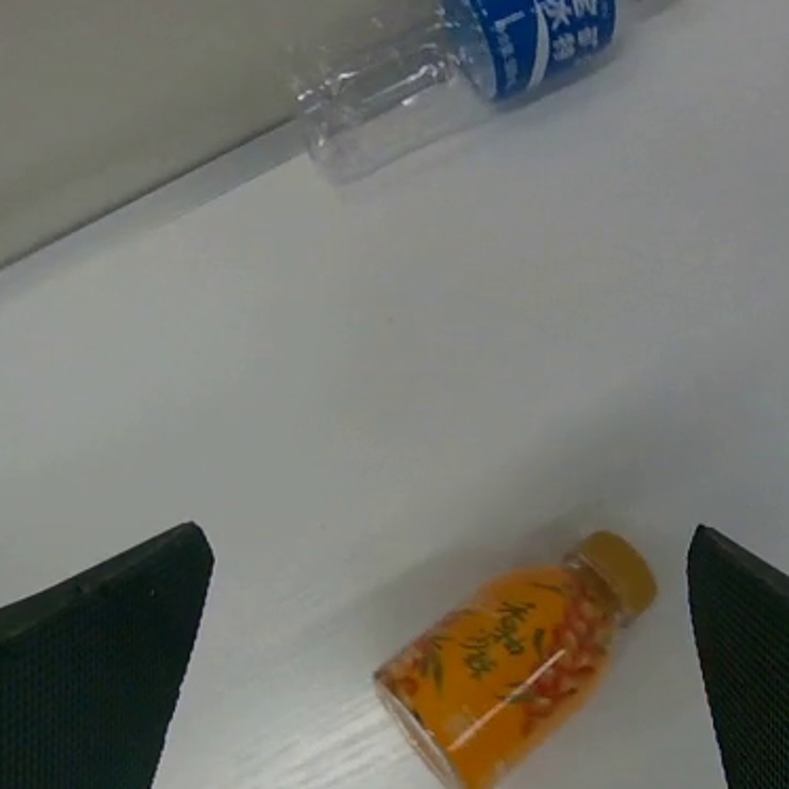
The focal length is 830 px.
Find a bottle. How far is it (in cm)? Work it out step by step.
Pixel: (511, 663)
Opposite edges: (479, 591), (575, 711)
Apparent size = sqrt((575 - 479)**2 + (711 - 591)**2) = 154 px
Physical size ~ 5.9 cm
Depth = focal length * physical size / apparent size = 830 * 5.9 / 154 = 31.8 cm
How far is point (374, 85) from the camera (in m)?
0.43
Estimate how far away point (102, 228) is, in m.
0.42
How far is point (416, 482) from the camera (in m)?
0.39
